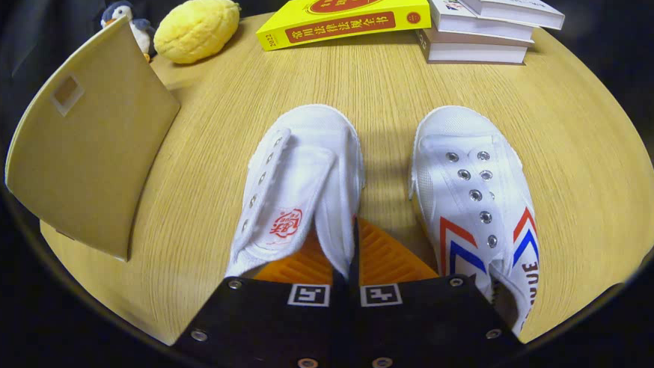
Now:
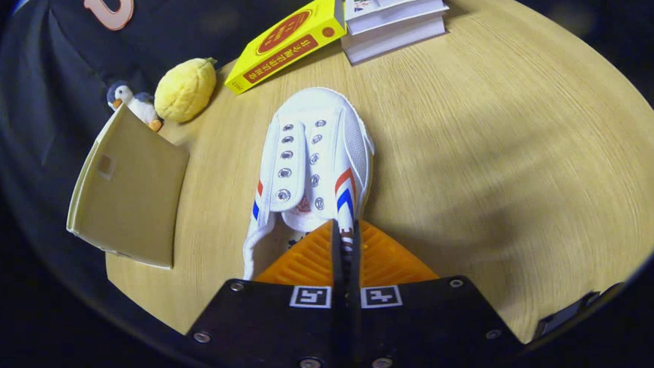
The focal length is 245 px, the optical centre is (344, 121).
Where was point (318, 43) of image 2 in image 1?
[396, 24]
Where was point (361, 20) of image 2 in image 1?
[454, 20]
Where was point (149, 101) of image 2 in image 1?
[146, 30]
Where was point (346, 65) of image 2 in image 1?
[419, 60]
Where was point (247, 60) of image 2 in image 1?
[292, 16]
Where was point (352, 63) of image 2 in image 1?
[429, 61]
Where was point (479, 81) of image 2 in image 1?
[556, 120]
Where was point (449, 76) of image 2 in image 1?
[531, 107]
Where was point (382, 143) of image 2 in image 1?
hidden
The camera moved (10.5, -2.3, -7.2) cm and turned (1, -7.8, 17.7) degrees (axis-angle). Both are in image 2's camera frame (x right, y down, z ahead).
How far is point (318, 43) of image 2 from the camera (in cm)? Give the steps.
In image 1: (396, 24)
Lens distortion: too large to triangulate
Depth by eye ≈ 37.0 cm
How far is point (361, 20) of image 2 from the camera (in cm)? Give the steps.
In image 1: (454, 20)
Lens distortion: too large to triangulate
Depth by eye ≈ 32.5 cm
